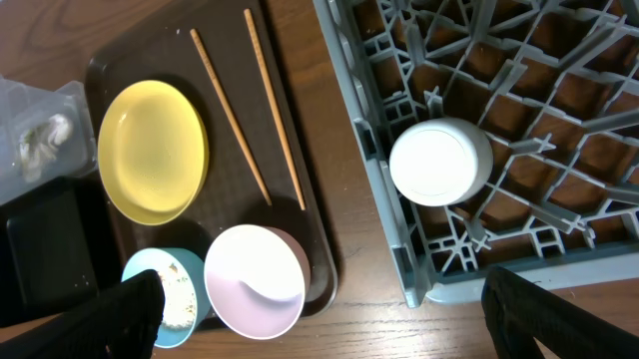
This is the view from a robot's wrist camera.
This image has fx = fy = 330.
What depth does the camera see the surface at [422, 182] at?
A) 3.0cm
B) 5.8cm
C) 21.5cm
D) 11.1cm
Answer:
C
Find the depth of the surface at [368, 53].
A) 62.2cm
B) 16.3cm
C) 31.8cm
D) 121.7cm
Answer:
C
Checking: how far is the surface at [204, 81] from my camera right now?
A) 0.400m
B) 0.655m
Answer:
A
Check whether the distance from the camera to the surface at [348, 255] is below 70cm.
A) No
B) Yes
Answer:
B
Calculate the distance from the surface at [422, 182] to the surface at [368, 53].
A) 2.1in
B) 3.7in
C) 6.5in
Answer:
C
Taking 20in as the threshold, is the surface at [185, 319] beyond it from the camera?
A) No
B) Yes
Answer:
A
